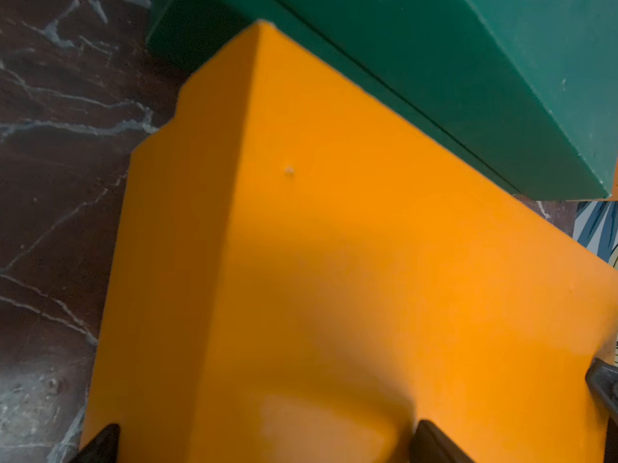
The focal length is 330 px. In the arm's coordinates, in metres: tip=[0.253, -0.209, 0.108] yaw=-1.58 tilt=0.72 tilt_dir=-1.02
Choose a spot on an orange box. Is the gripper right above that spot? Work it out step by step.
Orange box: pixel (341, 292)
Where the gripper would land: (267, 434)
Error right in the picture ≈ 0.010 m
Error up in the picture ≈ 0.041 m
Picture right, in the arm's axes = (cos(yaw), sin(yaw)) = (cos(-1.58), sin(-1.58)) = (-0.009, -1.000)
Picture up, in the arm's axes = (-sin(yaw), cos(yaw)) = (1.000, -0.009)
Move = error right * picture right + error up * picture up = 0.010 * (-0.009, -1.000) + 0.041 * (1.000, -0.009) = (0.041, -0.010) m
Goal = tip + move = (0.253, -0.209) + (0.041, -0.010) = (0.294, -0.219) m
Distance to move = sqrt(0.041^2 + (-0.010)^2) = 0.042 m
Lined up (within 0.02 m)? 0.042 >= 0.02, so no
